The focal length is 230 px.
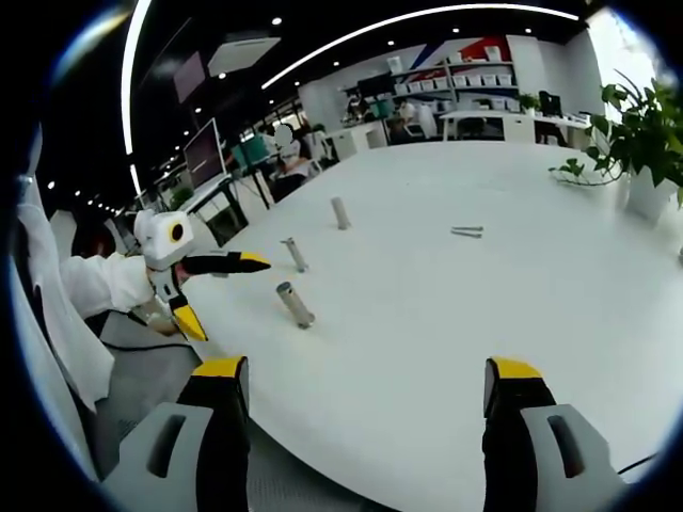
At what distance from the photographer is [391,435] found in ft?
0.483

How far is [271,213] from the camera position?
2.329 ft

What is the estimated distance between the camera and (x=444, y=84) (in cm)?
353.3

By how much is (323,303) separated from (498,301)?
22.4 cm

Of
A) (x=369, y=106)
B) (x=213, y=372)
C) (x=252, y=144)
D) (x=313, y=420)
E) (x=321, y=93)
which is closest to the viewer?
(x=213, y=372)

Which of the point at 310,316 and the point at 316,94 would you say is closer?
the point at 310,316

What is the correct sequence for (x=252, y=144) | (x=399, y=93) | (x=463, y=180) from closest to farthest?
1. (x=463, y=180)
2. (x=252, y=144)
3. (x=399, y=93)

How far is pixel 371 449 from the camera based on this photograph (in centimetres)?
14.0

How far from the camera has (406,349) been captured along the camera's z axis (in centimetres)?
21.4

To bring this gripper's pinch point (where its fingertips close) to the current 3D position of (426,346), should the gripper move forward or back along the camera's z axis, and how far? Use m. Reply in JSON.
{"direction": "forward", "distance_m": 0.083}

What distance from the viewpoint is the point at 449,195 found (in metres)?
0.450

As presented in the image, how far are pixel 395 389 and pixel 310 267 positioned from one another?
0.256 meters

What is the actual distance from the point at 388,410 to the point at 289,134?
9.526 ft

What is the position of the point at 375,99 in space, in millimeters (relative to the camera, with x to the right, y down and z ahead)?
(363, -2977, 3393)

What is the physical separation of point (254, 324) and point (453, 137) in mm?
4200

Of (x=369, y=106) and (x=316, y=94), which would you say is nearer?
(x=369, y=106)

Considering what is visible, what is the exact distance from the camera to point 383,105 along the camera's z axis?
3.439 meters

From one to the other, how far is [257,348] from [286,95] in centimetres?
664.4

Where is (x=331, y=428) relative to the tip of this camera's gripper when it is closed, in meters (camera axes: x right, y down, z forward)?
(-0.026, 0.091, 0.039)

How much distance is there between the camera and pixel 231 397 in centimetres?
6.1

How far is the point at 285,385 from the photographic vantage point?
0.214m

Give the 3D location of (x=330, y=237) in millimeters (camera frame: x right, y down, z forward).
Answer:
(-50, -47, 448)

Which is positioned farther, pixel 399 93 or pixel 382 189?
pixel 399 93

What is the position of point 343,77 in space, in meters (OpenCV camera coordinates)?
(-0.318, -4.747, 4.412)

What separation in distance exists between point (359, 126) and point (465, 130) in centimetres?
189.7

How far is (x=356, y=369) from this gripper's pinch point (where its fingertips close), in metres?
0.098

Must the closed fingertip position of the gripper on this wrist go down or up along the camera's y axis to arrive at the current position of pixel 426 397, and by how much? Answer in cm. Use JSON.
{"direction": "down", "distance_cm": 5.8}
